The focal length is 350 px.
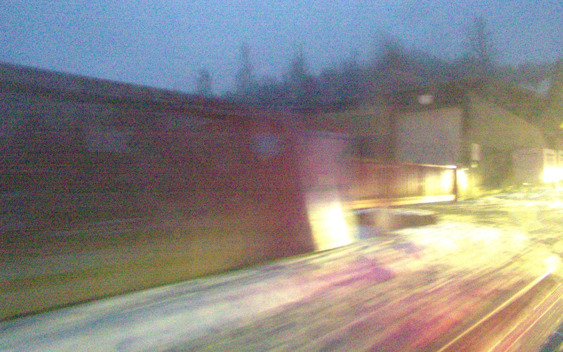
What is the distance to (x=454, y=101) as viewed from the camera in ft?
57.1

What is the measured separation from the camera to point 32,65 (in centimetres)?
294

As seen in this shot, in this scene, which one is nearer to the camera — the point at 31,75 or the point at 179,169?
the point at 31,75

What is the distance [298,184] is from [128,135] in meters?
2.35

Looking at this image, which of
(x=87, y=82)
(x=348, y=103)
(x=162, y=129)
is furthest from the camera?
(x=348, y=103)

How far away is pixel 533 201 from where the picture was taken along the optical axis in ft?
47.1

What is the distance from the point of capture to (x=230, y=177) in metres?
4.21

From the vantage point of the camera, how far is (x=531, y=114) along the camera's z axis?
991 inches

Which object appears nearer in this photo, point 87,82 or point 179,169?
point 87,82

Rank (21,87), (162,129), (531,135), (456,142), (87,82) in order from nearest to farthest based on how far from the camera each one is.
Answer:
(21,87), (87,82), (162,129), (456,142), (531,135)

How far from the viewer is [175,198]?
12.4 feet

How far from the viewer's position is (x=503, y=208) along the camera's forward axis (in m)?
12.3

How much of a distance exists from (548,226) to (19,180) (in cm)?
993

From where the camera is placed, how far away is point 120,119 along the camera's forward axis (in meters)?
3.41

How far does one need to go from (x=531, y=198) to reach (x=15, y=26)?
19.1m

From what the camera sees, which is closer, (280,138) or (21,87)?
(21,87)

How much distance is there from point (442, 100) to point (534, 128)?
11.9m

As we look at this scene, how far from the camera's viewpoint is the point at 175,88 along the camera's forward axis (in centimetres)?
375

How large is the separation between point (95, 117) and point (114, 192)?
2.30 feet

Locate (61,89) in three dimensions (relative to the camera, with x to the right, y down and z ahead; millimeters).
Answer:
(-1961, -740, 3092)

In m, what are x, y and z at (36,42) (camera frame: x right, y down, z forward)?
(-2.08, -1.09, 2.93)

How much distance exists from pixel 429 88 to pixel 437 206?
7.24 metres

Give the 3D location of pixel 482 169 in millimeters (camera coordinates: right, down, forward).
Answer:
(10316, -320, 17971)
